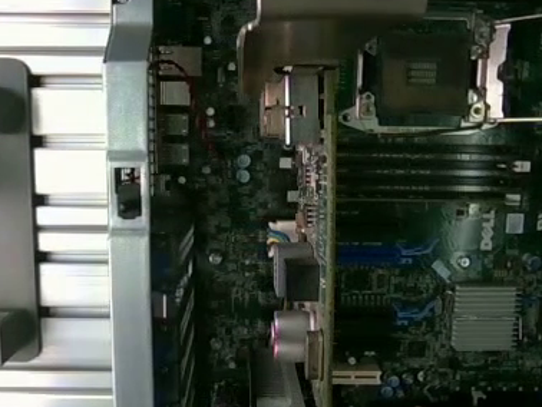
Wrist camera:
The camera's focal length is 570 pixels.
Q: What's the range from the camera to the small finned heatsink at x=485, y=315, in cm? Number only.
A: 38
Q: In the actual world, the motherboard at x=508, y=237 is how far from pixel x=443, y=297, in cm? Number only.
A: 6
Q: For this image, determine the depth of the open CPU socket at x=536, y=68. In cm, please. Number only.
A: 37
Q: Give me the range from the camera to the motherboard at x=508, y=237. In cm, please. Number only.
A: 38
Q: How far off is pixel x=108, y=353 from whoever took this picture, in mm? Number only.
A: 393
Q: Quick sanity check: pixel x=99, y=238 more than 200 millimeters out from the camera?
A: Yes.
